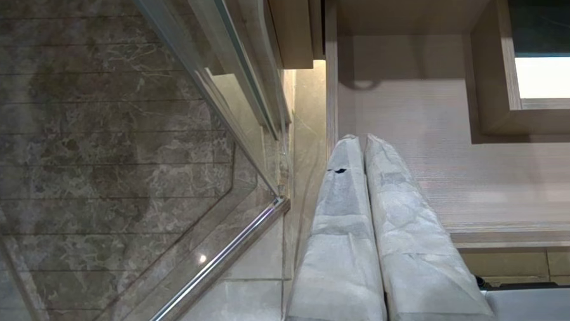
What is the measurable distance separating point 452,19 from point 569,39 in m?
0.265

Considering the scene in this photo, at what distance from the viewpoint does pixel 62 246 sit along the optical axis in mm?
939

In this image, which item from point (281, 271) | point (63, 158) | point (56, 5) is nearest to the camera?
point (281, 271)

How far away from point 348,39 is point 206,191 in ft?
1.482

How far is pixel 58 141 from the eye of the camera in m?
1.010

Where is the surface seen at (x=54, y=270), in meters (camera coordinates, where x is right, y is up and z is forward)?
(-0.488, -0.236, 0.928)

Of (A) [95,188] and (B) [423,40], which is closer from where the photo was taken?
(B) [423,40]

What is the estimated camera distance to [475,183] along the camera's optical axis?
0.656 meters

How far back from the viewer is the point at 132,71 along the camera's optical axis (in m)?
1.044

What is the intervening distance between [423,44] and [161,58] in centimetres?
62.7

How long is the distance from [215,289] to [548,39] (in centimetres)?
83.7

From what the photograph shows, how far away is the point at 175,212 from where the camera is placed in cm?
93.3

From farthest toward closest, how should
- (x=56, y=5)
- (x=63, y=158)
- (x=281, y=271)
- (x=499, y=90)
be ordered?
1. (x=56, y=5)
2. (x=63, y=158)
3. (x=281, y=271)
4. (x=499, y=90)

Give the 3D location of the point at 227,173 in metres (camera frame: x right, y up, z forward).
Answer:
(-0.128, -0.032, 0.950)

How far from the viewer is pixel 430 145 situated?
26.79 inches

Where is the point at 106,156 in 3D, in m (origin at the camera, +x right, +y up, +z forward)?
(-0.404, 0.007, 0.987)

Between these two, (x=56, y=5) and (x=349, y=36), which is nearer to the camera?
(x=349, y=36)

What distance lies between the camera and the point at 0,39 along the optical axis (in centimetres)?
111.0

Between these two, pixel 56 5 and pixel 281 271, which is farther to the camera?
pixel 56 5

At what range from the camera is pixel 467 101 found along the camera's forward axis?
2.275 feet

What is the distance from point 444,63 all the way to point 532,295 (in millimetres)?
415

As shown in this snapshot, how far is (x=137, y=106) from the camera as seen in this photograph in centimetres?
101.7

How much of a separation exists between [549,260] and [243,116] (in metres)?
0.742
